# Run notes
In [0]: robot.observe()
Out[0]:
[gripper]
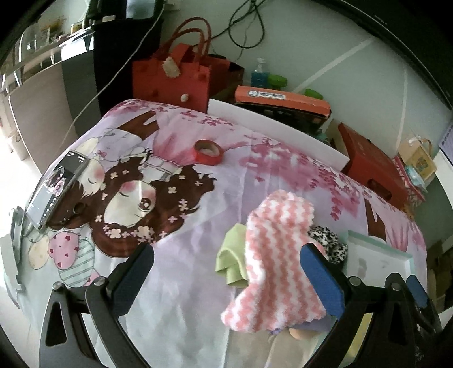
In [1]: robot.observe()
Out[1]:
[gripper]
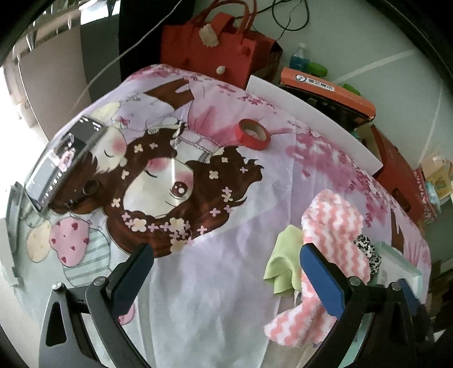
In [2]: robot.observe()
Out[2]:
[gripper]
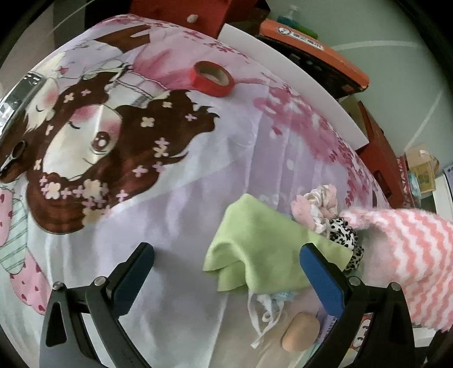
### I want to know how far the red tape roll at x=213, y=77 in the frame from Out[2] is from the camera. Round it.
7 inches

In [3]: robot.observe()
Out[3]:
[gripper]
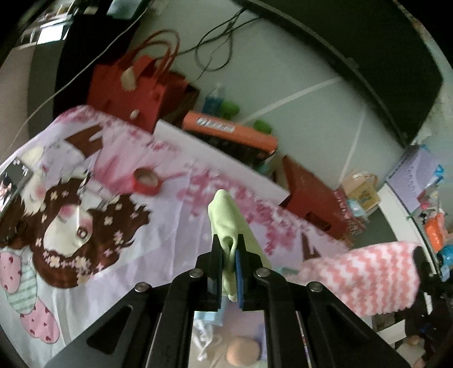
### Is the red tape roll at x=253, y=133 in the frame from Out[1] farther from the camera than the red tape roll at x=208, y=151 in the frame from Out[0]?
no

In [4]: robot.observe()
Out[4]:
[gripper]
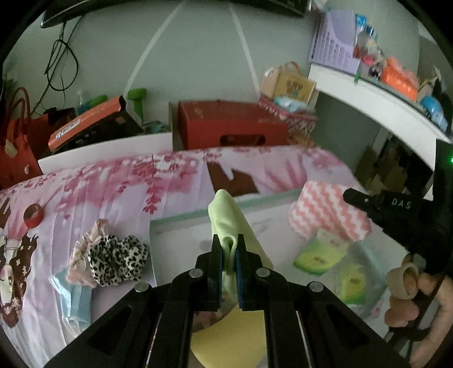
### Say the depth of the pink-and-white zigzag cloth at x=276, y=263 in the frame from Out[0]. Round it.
7 inches

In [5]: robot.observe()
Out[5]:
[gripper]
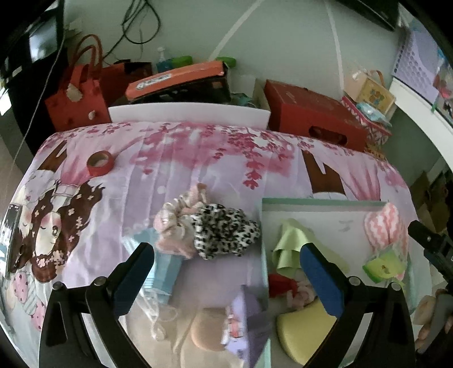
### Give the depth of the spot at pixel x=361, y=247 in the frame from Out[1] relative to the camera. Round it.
7 inches

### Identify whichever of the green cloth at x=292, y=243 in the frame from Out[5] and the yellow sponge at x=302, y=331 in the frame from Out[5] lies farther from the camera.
the green cloth

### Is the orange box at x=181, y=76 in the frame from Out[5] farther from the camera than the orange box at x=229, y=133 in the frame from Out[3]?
no

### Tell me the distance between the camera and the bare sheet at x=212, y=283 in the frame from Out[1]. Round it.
6 inches

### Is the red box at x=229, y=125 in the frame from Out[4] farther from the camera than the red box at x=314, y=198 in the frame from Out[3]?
no

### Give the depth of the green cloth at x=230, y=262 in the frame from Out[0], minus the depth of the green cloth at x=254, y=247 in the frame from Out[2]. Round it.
3 inches

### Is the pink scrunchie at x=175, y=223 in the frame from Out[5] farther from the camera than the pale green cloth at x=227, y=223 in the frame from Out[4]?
yes

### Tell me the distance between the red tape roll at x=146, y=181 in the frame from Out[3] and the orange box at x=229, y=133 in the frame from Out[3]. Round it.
9 inches

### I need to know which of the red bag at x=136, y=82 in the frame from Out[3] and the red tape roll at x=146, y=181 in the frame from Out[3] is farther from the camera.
the red bag

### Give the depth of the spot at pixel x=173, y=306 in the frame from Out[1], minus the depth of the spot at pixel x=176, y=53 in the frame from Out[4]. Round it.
-12 inches

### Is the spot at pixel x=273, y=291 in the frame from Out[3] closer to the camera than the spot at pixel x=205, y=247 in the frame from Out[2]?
yes

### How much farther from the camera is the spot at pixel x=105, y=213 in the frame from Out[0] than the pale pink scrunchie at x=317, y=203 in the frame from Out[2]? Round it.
2 inches

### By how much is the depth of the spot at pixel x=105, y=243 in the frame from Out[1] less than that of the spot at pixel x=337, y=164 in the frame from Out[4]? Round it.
11 inches

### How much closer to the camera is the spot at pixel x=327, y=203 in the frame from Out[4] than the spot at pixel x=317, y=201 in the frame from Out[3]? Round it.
13 inches

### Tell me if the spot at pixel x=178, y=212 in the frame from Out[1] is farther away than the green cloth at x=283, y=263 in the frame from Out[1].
yes

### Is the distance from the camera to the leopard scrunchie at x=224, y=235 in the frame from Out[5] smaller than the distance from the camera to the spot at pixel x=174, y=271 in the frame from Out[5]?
no

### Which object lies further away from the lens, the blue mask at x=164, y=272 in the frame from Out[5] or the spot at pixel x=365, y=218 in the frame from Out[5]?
the spot at pixel x=365, y=218 in the frame from Out[5]

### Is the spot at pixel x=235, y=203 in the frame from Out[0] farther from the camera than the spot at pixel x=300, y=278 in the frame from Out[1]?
yes

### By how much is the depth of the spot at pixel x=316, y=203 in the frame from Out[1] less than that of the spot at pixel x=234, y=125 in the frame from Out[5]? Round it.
7 inches

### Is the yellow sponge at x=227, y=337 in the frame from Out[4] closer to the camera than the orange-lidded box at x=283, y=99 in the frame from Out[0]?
yes

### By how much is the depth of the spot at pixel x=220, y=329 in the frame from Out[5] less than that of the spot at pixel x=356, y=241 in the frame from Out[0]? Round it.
4 inches

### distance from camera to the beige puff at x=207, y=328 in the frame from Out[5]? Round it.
5 inches

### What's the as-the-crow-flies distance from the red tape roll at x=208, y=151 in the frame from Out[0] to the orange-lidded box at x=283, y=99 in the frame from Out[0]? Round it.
9 inches

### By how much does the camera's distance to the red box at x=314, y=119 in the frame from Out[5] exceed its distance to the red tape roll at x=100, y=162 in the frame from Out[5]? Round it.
5 inches

